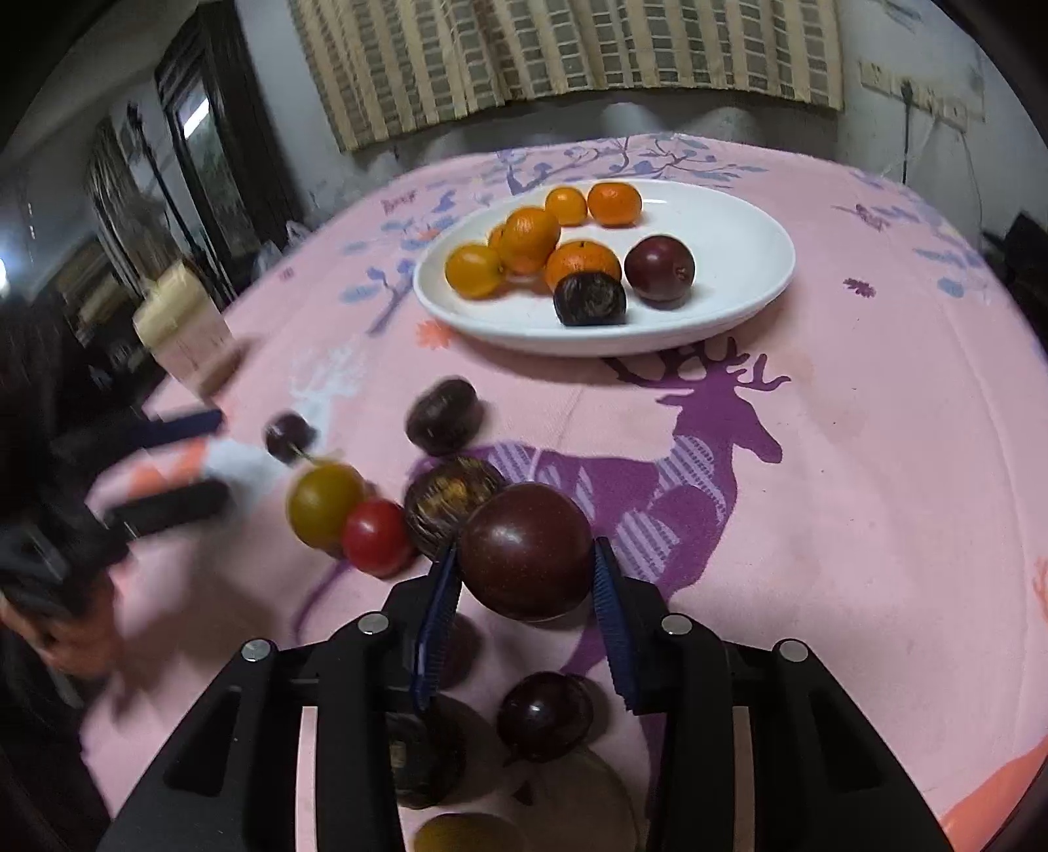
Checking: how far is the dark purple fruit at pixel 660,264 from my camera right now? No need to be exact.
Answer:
7 inches.
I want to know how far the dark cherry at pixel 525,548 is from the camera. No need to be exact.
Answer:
4 inches.
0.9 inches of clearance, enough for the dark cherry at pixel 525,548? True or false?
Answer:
False.
